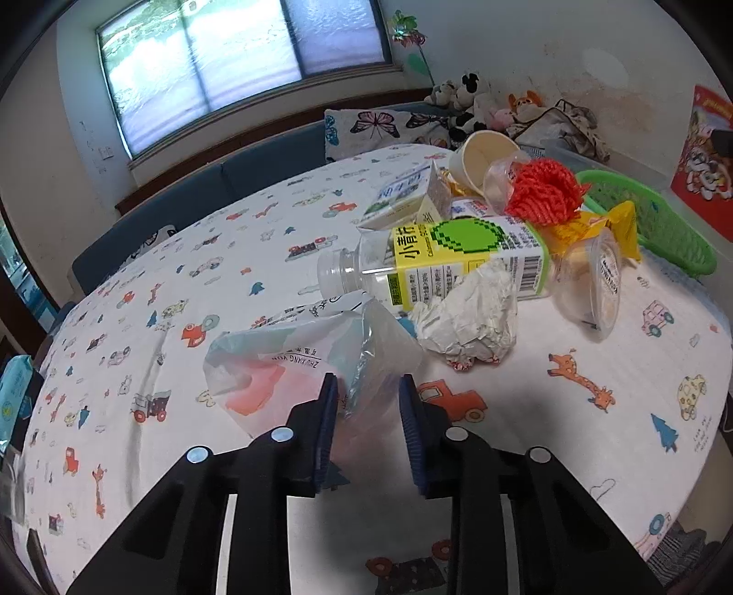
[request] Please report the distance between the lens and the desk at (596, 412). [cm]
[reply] about 10.9 cm
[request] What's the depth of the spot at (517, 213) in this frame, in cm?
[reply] about 17.2 cm
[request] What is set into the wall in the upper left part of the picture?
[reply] It is a window with several panes.
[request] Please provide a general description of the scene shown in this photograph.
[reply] A dark two-fingered gripper reaches over a table covered with a white cloth printed with colourful animals, vehicles and trees. Assorted items that resemble household waste, including crumpled paper, plastic packaging and a bottle, are gathered on the table. Behind it are dark blue seating, a patterned cushion, some soft toys and a window.
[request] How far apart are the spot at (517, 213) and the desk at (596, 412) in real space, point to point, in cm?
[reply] about 14.2 cm
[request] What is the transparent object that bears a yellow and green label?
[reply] It is a plastic bottle lying on its side.
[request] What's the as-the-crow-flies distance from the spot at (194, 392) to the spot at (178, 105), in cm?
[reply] about 213.9 cm
